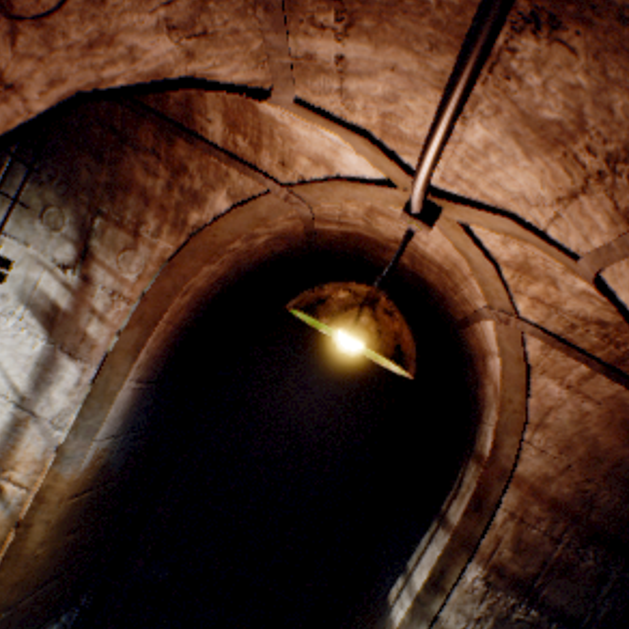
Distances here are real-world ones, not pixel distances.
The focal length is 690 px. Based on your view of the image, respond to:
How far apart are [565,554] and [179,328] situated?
2212 mm

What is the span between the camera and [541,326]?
8.75 feet

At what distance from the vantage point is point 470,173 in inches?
76.7

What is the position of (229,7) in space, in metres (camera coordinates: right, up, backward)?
(-0.16, 0.55, -1.40)

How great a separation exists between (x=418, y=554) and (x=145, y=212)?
7.08 feet

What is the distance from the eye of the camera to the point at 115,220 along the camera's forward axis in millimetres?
3132

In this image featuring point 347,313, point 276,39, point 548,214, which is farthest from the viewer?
point 347,313

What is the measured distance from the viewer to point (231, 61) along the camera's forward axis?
5.24ft

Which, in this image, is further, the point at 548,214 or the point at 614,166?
the point at 548,214

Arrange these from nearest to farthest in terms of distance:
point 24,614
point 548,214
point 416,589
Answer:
point 548,214 < point 416,589 < point 24,614

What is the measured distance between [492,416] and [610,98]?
2.11 m

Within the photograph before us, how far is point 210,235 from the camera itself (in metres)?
3.07

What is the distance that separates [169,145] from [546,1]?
1.96m

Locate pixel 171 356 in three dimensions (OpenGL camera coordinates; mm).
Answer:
(-795, -252, -3835)

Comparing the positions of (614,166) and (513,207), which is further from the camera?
(513,207)

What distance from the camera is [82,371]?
3.17 meters

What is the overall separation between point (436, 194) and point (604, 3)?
1.13 meters

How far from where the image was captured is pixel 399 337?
213 centimetres

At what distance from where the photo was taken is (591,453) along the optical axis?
2.91 meters

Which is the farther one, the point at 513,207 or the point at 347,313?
the point at 347,313

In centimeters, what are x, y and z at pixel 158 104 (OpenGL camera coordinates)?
(-59, 76, -276)

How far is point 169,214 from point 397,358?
4.64ft

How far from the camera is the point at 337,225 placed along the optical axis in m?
3.15
